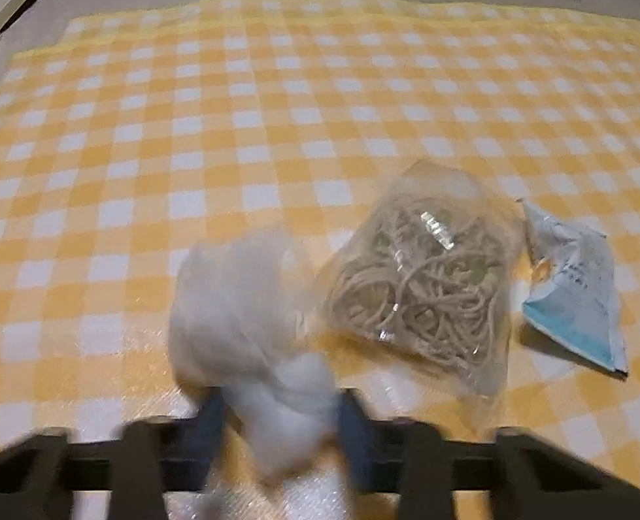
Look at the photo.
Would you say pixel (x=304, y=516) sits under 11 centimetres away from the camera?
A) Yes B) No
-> B
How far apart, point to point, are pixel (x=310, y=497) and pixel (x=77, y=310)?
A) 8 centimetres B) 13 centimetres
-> B
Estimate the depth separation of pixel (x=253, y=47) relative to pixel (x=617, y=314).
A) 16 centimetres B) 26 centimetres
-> A
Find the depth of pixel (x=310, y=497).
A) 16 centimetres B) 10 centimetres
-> A
